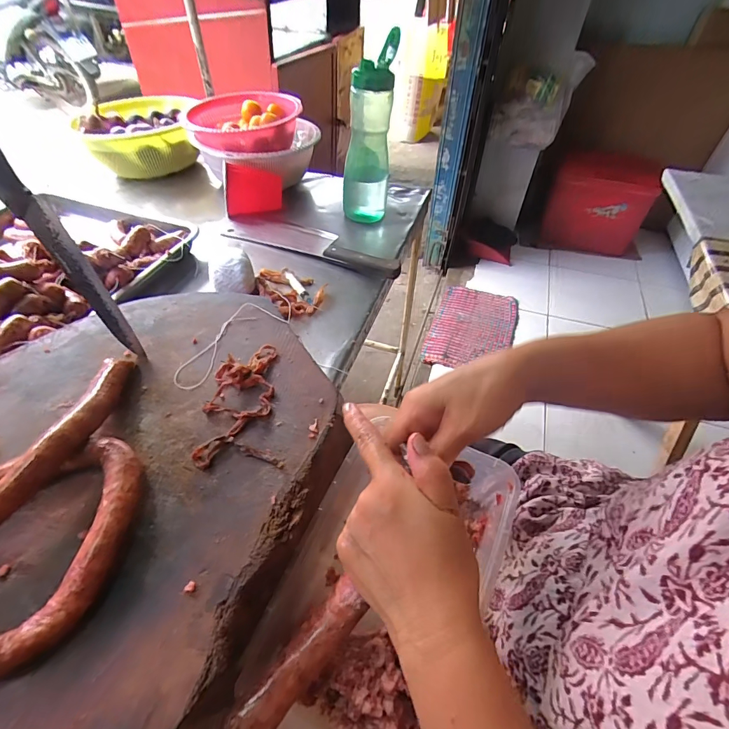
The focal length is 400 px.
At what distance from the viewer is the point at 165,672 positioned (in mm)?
238

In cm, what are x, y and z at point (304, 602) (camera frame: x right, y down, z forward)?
(-5.3, 20.8, 34.6)

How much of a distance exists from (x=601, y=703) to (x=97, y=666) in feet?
0.923

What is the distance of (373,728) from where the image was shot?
10.89 inches

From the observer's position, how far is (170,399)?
1.254 ft

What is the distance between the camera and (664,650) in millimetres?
185

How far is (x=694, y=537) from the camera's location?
7.93 inches

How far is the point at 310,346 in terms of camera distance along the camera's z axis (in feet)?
1.841

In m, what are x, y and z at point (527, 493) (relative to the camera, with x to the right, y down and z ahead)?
(0.161, 0.127, 0.391)

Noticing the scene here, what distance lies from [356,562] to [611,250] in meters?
2.236

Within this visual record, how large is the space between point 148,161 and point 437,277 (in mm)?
1359

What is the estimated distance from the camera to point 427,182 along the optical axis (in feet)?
7.666

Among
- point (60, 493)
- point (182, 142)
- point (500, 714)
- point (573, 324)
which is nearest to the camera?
point (500, 714)

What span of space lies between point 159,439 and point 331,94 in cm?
202.2

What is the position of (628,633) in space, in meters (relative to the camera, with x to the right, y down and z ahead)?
(0.140, 0.143, 0.210)

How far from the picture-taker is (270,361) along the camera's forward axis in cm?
41.4

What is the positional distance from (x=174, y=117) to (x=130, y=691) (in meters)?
1.108

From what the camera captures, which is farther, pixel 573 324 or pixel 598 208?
pixel 598 208

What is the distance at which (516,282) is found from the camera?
179.8cm

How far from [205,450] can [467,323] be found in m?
1.378

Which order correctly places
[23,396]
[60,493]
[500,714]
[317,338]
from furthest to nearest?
[317,338] > [23,396] > [60,493] > [500,714]

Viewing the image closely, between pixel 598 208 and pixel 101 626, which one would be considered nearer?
pixel 101 626

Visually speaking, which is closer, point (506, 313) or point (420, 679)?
point (420, 679)
